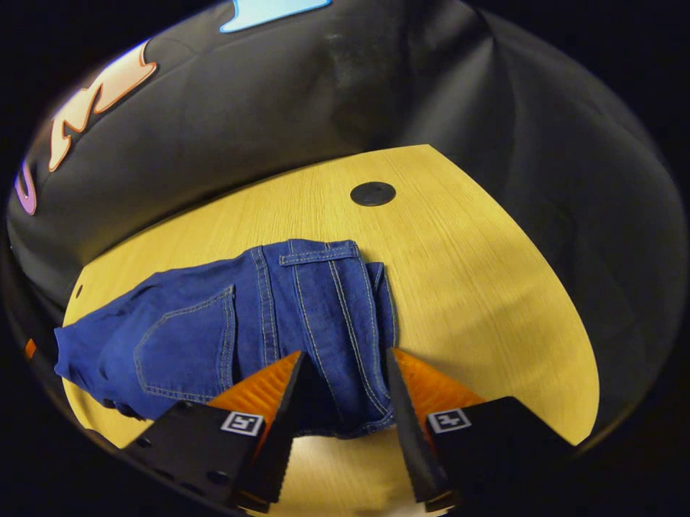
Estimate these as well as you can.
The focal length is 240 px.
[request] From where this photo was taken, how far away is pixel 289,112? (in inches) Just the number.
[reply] 9.8
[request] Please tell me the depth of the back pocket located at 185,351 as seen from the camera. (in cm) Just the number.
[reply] 13.7
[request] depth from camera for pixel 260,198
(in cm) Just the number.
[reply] 30.3
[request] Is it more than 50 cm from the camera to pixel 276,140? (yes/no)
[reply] No
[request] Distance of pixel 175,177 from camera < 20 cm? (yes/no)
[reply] No
